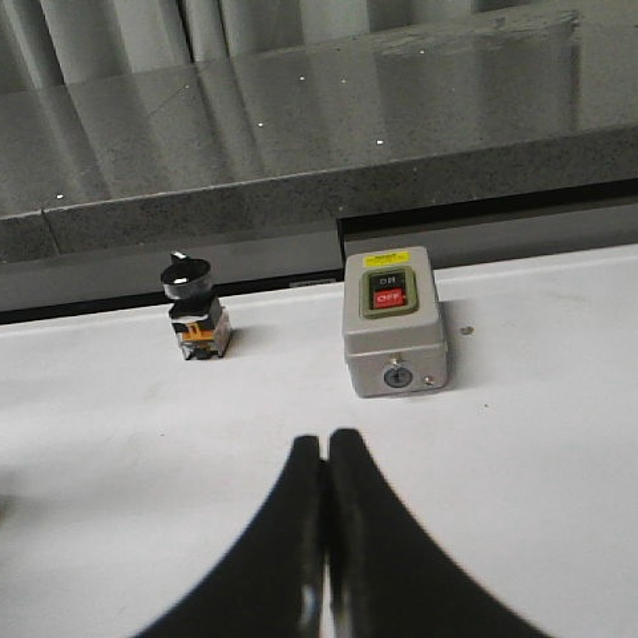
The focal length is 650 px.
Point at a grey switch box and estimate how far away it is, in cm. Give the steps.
Position in the image: (396, 346)
Edges: (343, 329), (441, 315)
Size in the image = √((441 − 343)² + (329 − 315)²) = 99 px
Physical size ≈ 5.6 cm
Distance = focal length × physical size ÷ size in the image = 650 × 5.6 ÷ 99 = 36.8 cm
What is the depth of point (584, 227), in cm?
49.9
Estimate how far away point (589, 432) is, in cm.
34.1
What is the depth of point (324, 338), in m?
0.463
